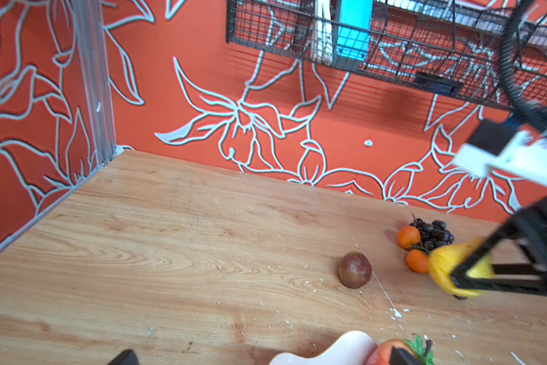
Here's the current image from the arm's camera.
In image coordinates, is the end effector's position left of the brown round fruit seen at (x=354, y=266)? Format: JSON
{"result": true}
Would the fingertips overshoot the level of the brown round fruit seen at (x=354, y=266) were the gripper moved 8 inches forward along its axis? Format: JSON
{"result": false}
